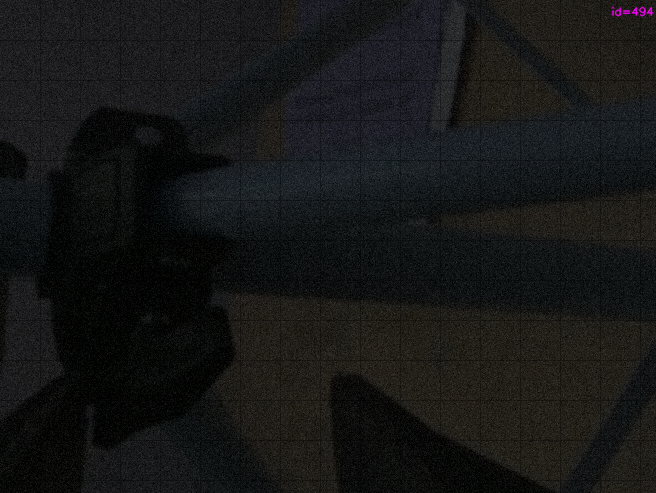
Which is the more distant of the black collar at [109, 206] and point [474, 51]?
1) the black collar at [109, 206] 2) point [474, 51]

2

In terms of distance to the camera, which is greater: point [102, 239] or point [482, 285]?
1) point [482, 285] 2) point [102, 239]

1

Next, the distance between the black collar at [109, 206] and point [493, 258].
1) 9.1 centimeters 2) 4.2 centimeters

1

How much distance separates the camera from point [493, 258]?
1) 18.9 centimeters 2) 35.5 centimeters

1

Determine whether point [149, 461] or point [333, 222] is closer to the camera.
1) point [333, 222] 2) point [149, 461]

1

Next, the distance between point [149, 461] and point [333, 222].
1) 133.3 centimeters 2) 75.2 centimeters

2

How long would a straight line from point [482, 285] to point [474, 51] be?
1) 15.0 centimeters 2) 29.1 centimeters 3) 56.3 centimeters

2

